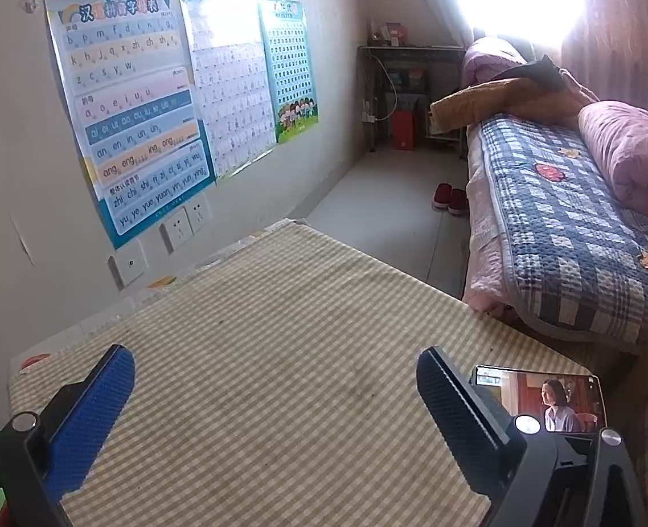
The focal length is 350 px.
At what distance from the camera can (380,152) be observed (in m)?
2.311

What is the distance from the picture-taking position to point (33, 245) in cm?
49.7

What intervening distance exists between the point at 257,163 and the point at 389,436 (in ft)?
3.499

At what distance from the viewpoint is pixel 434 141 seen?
227.3cm

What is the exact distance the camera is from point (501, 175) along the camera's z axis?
25.76 inches

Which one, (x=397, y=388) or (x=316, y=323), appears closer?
(x=397, y=388)

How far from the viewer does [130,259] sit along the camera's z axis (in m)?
0.743

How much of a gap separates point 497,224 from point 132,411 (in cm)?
56.0

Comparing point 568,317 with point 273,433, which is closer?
point 273,433

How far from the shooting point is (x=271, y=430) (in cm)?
29.6

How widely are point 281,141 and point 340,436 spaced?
3.938ft

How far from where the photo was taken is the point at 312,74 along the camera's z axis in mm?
1444

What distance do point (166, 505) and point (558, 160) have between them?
101.6 cm

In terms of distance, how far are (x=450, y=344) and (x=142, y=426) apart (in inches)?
13.36

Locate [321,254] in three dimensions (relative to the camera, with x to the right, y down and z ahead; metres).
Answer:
(-0.004, -0.013, 0.529)

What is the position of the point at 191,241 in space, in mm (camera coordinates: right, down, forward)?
(-373, -61, 939)

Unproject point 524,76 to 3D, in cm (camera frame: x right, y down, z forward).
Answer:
(85.3, -74.1, 111.5)

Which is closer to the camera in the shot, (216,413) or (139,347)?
(216,413)

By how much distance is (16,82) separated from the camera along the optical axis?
379mm

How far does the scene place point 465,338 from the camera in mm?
371

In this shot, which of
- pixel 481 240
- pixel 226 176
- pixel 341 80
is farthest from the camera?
pixel 341 80

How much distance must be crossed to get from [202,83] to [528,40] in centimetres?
224.5

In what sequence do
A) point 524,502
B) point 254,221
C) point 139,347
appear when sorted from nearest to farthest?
point 524,502 < point 139,347 < point 254,221
